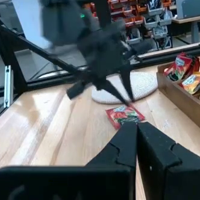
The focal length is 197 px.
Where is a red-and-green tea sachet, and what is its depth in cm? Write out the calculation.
Pixel: (124, 115)
Edge pixels: (110, 120), (138, 111)
Size in the image = sqrt((138 - 110)**2 + (120 - 111)**2) = 29 px
Real size ~ 6.6 cm
Distance from the camera = focal length * real size / size in the image = 197 * 6.6 / 29 = 44.8 cm
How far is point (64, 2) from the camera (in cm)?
26.6
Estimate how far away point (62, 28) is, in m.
0.273
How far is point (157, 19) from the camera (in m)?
2.010
